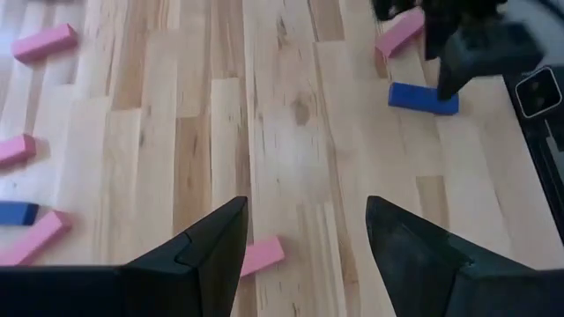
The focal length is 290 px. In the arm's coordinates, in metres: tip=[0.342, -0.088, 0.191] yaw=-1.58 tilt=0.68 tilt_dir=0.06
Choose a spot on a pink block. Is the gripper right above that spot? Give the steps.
Pink block: pixel (260, 255)
Spot straight below the gripper: (305, 241)
Error right in the picture ~ -0.046 m
Error up in the picture ~ -0.014 m
Picture right, in the arm's axes = (cos(yaw), sin(yaw)) = (cos(-1.58), sin(-1.58)) = (-0.009, -1.000)
Picture up, in the arm's axes = (-sin(yaw), cos(yaw)) = (1.000, -0.009)
Move = error right * picture right + error up * picture up = -0.046 * (-0.009, -1.000) + (-0.014) * (1.000, -0.009) = (-0.014, 0.046) m
New position = tip + move = (0.342, -0.088) + (-0.014, 0.046) = (0.328, -0.042) m
Length of the move = sqrt((-0.014)**2 + 0.046**2) = 0.048 m
Lined up (within 0.02 m)? 0.048 >= 0.02, so no
